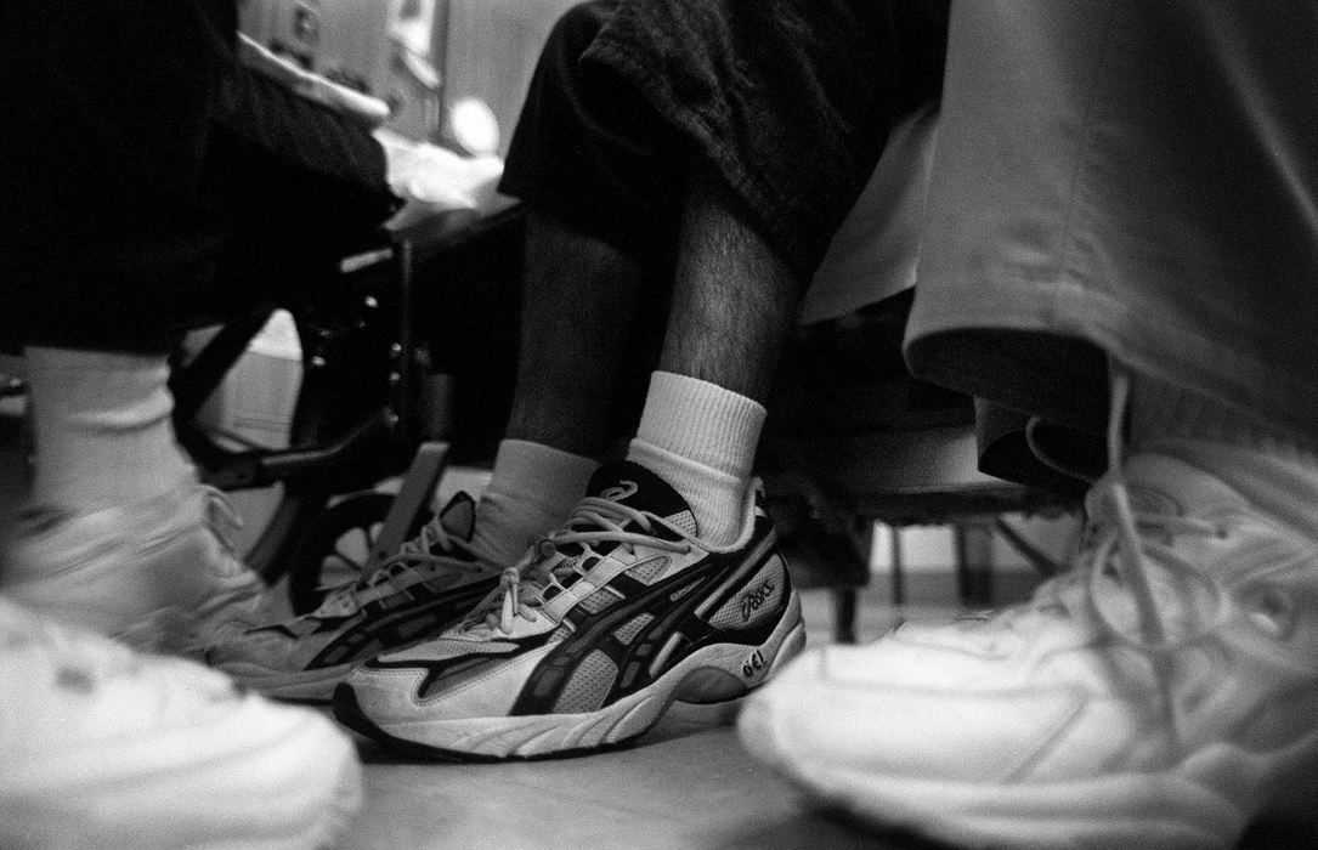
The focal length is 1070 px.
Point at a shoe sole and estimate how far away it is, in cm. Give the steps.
Location: (594, 725)
Edges: (345, 725), (804, 646)
Apparent size = √((804 − 345)² + (725 − 646)²) = 466 px
Real size ≈ 25.4 cm
Depth = focal length × real size / apparent size = 1070 × 25.4 / 466 = 58.3 cm
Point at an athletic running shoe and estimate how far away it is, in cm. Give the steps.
Location: (592, 633)
Edges: (355, 727), (781, 561)
Apparent size = √((781 − 355)² + (727 − 561)²) = 457 px
Real size ≈ 25.8 cm
Depth = focal length × real size / apparent size = 1070 × 25.8 / 457 = 60.4 cm
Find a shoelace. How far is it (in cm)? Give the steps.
Location: (1131, 566)
Edges: (1113, 370), (1174, 731)
Apparent size = √((1174 − 1113)² + (731 − 370)²) = 366 px
Real size ≈ 14.5 cm
Depth = focal length × real size / apparent size = 1070 × 14.5 / 366 = 42.4 cm
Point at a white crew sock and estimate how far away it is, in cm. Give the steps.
Location: (700, 448)
Edges: (669, 372), (735, 539)
Apparent size = √((735 − 669)² + (539 − 372)²) = 180 px
Real size ≈ 10.8 cm
Depth = focal length × real size / apparent size = 1070 × 10.8 / 180 = 64.2 cm
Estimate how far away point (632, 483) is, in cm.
62.8
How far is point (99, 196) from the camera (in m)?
0.49
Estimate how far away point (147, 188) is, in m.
0.50
